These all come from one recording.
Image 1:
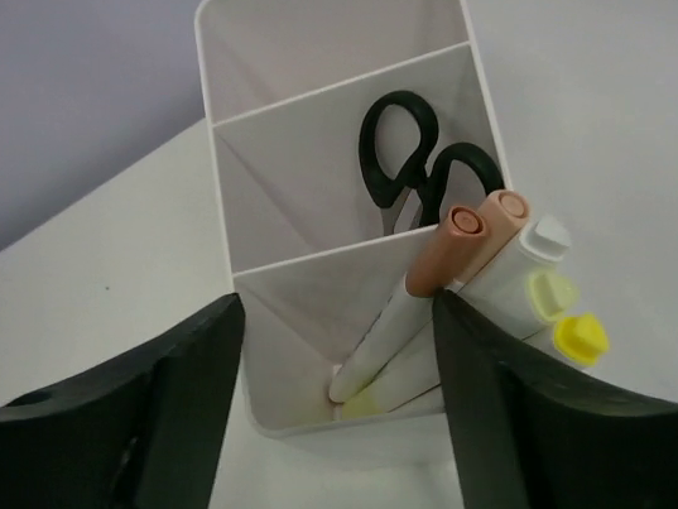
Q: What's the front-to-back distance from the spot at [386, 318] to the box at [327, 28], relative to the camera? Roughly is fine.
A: by 0.03 meters
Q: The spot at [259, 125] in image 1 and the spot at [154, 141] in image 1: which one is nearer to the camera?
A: The nearer one is the spot at [259, 125] in image 1.
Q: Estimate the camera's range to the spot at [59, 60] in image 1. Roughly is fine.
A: Depth: 0.34 meters.
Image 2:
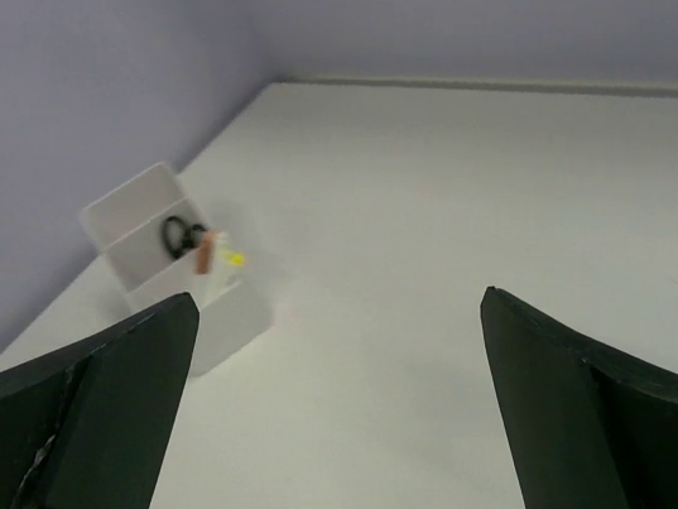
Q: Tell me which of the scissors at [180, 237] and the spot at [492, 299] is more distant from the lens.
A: I'd go with the scissors at [180, 237].
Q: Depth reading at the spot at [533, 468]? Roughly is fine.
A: Looks like 0.11 meters.
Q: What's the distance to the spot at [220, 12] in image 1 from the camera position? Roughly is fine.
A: Approximately 0.18 meters.
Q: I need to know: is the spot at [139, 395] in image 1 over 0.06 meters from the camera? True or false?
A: true
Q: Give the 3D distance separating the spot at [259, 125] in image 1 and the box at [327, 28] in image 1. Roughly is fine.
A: Approximately 0.05 meters.
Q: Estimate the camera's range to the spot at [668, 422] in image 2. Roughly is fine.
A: Approximately 0.06 meters.
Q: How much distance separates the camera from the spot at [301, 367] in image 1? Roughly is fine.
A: Roughly 0.19 meters.
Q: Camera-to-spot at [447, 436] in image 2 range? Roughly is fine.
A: The depth is 0.35 meters.
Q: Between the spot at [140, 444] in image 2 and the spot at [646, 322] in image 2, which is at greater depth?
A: It would be the spot at [646, 322] in image 2.
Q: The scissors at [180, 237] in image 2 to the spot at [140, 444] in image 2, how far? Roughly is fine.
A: The distance is about 0.39 meters.
